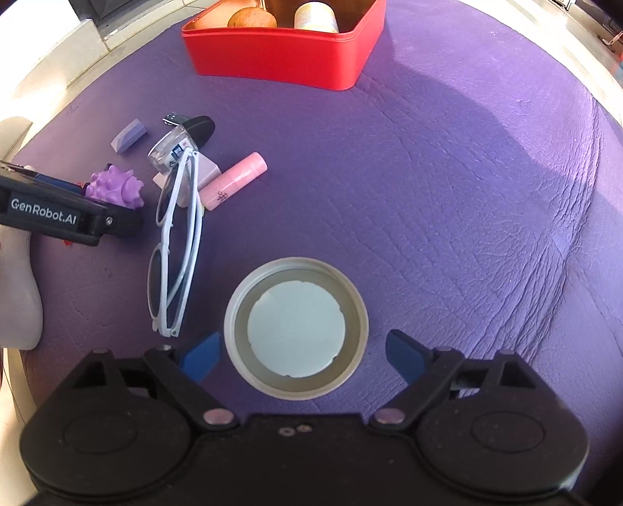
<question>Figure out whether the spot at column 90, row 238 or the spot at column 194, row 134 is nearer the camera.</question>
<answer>spot at column 90, row 238</answer>
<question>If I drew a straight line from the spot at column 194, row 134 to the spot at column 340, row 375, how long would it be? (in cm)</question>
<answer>18.3</answer>
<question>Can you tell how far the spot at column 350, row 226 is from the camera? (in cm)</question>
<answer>19.3</answer>
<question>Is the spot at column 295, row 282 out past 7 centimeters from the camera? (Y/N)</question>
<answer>Y</answer>
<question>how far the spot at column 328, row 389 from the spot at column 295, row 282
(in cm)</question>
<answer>6.0</answer>
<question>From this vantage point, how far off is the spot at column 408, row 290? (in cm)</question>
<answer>17.7</answer>
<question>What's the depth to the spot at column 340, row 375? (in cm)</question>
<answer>14.1</answer>
